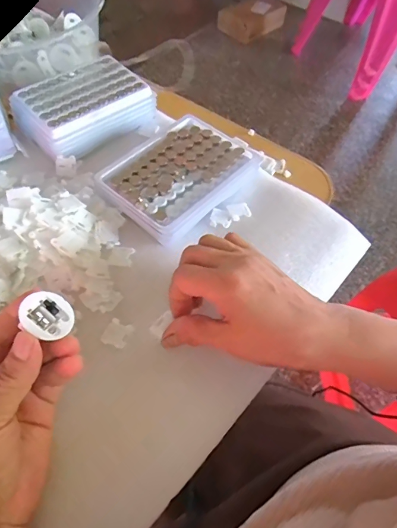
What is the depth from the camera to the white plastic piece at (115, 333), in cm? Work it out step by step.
Edge pixels: (118, 319), (105, 344)
Physical size across the view ≈ 2.2 cm
Size in the image = sqrt((118 - 105)^2 + (344 - 319)^2) = 28 px
Focal length ≈ 400 px
Distance from the camera = focal length * physical size / size in the image = 400 * 2.2 / 28 = 31.4 cm
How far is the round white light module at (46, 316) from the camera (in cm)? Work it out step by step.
Edge pixels: (18, 316), (75, 316)
Physical size across the view ≈ 3.5 cm
Size in the image = 75 - 18 = 57 px
Distance from the camera = focal length * physical size / size in the image = 400 * 3.5 / 57 = 24.6 cm
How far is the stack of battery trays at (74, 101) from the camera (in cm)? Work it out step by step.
Edge pixels: (24, 134), (147, 84)
Physical size across the view ≈ 14.4 cm
Size in the image = sqrt((147 - 24)^2 + (134 - 84)^2) = 133 px
Distance from the camera = focal length * physical size / size in the image = 400 * 14.4 / 133 = 43.3 cm
